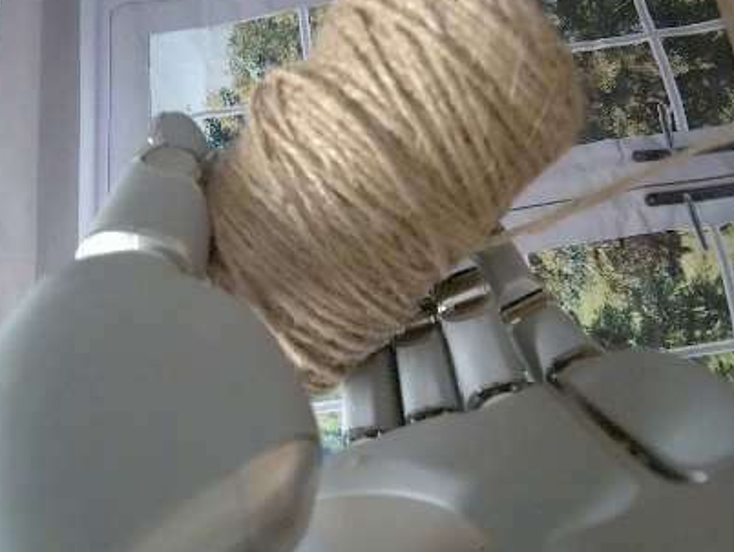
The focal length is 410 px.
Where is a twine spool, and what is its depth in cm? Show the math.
Position in the image: (400, 134)
Endpoints: (287, 70), (482, 243)
Apparent span = √((482 - 287)² + (243 - 70)²) = 261 px
Physical span ≈ 5.7 cm
Depth = focal length · physical span / apparent span = 410 · 5.7 / 261 = 9.0 cm
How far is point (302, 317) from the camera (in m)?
0.097
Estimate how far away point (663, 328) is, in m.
0.408
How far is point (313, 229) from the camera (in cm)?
8.9
